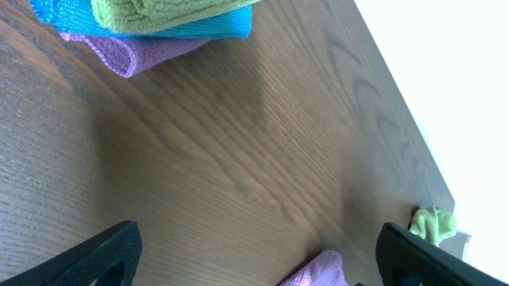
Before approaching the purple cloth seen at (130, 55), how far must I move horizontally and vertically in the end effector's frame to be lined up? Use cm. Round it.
It's 8cm to the left and 5cm up.
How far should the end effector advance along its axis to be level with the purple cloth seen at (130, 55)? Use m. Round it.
About 0.10m along the axis.
